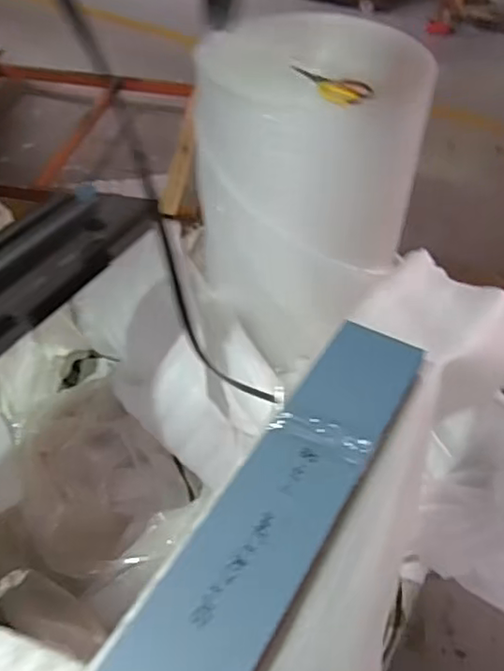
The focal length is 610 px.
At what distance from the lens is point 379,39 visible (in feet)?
4.29

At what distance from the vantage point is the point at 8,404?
1.53 metres

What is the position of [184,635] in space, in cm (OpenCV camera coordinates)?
(-6.2, 27.7, 56.6)

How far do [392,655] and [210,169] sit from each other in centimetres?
122.9

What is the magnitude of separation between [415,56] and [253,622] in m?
1.16

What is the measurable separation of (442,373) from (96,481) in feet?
3.13

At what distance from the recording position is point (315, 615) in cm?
62.1

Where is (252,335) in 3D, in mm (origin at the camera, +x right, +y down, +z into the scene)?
(2, -1, 1645)

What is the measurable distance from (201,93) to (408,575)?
1275 mm

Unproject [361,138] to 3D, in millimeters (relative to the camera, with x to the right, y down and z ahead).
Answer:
(234, -421, 1289)

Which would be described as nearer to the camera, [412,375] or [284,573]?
[284,573]

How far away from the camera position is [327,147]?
127.0 cm

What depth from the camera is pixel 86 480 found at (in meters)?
1.48

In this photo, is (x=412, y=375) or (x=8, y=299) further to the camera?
(x=8, y=299)

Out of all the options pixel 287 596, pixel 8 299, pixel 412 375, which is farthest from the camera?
pixel 8 299

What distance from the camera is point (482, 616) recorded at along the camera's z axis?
4.911ft

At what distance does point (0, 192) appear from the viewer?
1.95 m

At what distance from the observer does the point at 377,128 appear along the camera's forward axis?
1291 mm

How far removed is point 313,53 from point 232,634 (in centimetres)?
121.4

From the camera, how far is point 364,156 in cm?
132.3

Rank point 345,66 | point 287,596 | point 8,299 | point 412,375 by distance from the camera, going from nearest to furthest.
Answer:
point 287,596 < point 412,375 < point 8,299 < point 345,66

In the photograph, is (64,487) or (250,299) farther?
(250,299)

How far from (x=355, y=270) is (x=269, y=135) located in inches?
16.85
